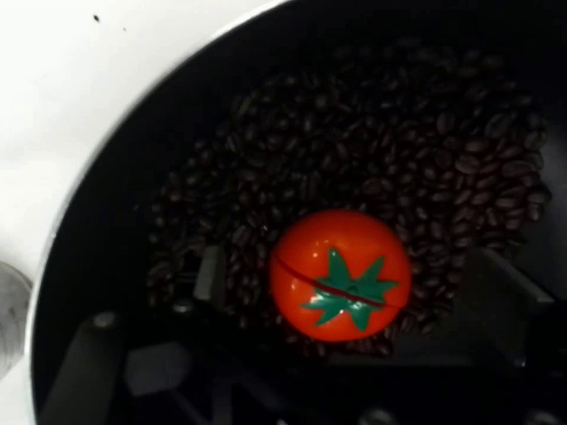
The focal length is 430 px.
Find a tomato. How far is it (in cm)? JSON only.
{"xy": [339, 269], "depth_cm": 17.9}
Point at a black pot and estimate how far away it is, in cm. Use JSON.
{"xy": [565, 40], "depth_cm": 14.1}
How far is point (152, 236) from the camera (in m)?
0.214
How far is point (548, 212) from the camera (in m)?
0.201
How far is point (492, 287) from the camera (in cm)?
13.9
